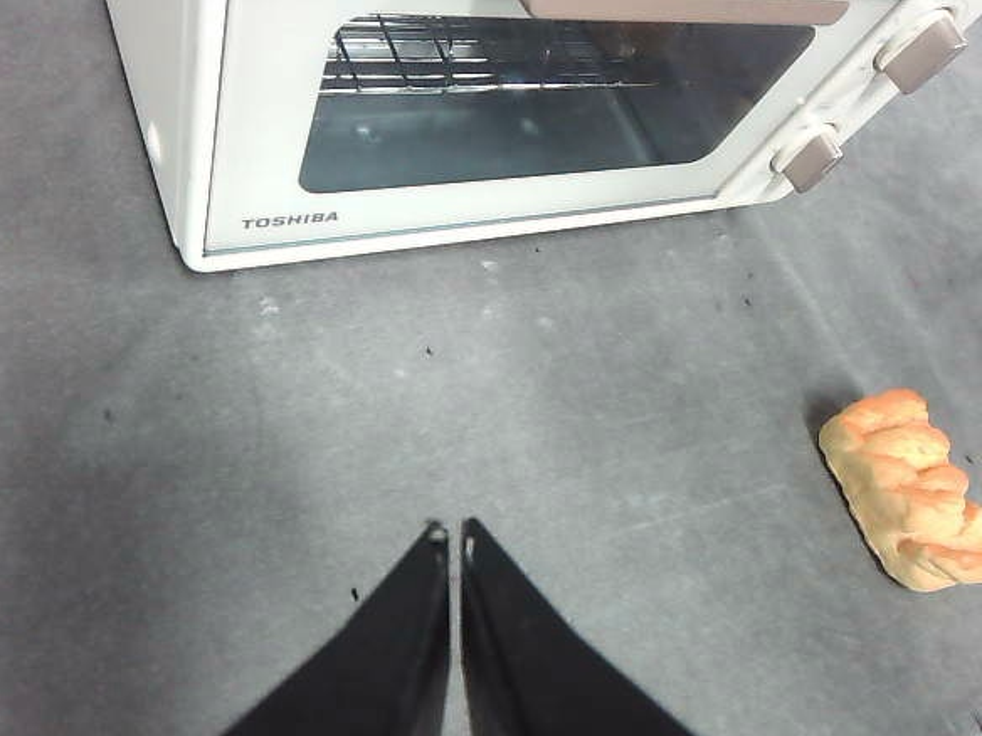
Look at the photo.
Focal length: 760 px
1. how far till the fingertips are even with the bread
approximately 22.1 cm
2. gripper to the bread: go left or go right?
right
